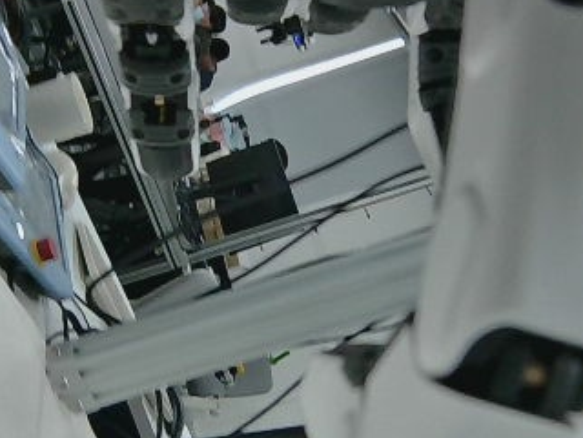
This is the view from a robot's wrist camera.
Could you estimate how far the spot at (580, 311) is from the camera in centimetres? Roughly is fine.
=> approx. 12 cm
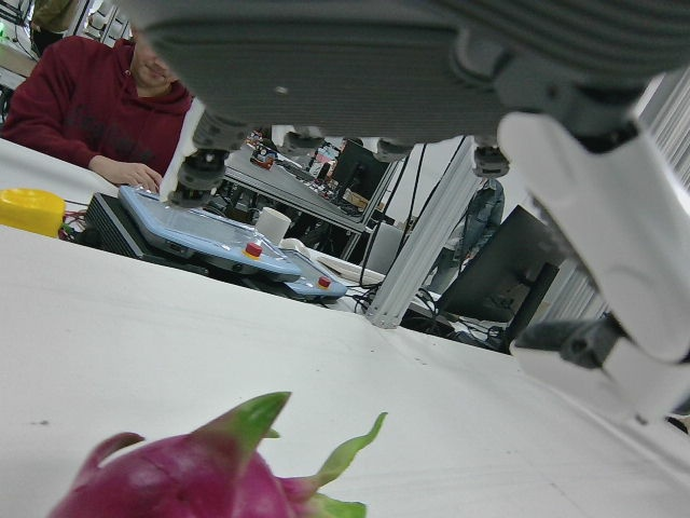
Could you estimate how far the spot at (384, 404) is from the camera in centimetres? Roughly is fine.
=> approx. 61 cm
